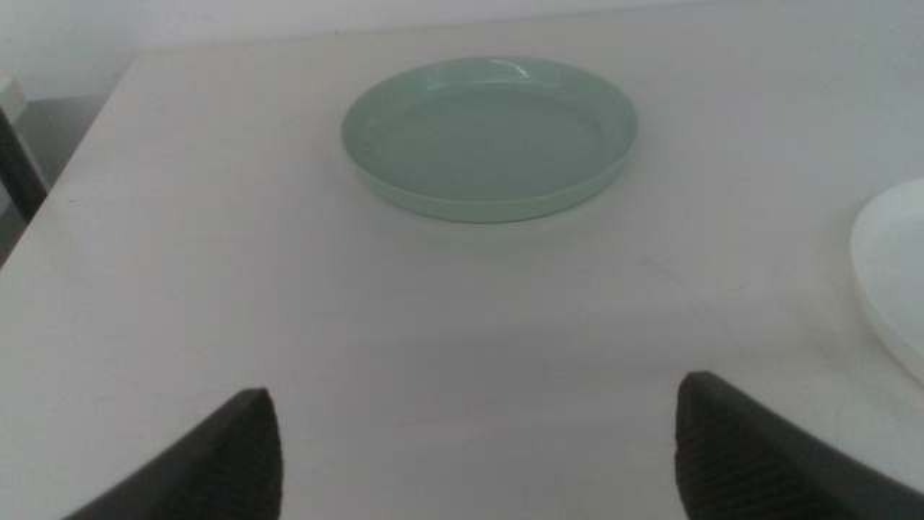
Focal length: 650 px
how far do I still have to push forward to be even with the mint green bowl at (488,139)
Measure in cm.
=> Roughly 33.1 cm.
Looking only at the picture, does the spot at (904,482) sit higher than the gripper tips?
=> No.
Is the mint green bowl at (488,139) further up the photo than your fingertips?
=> Yes.
